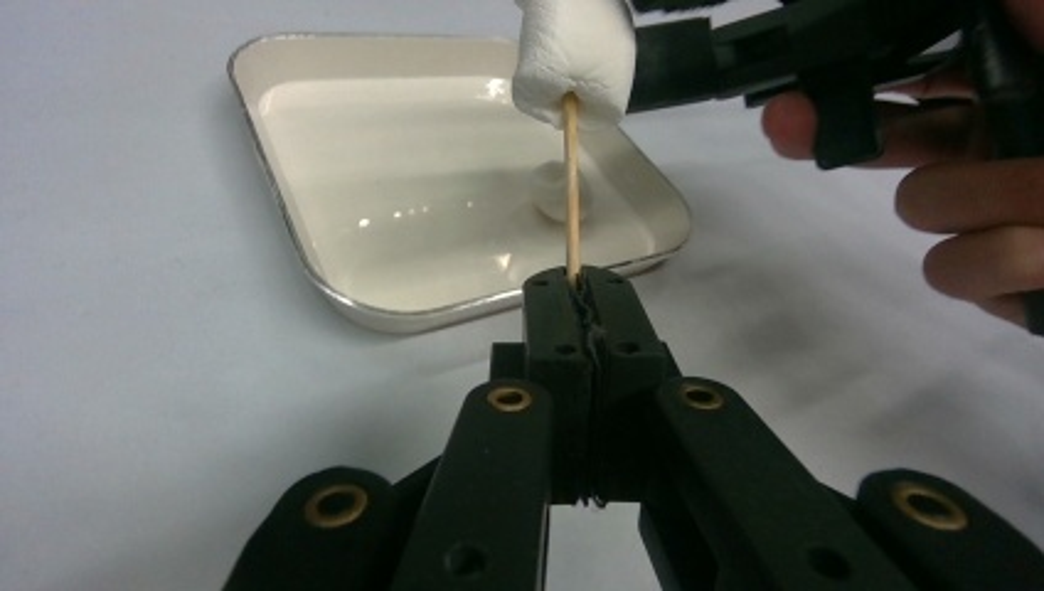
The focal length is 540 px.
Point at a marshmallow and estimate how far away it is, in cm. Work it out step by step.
Pixel: (572, 60)
Edges: (518, 65), (634, 65)
Apparent size = 634 − 518 = 116 px
Actual size ≈ 3.2 cm
Distance = focal length × actual size ÷ apparent size = 540 × 3.2 ÷ 116 = 14.9 cm
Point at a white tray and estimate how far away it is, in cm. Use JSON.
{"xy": [304, 262], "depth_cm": 15.0}
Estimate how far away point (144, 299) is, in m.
0.15
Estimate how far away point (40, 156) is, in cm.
17.1
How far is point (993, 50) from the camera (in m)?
0.13
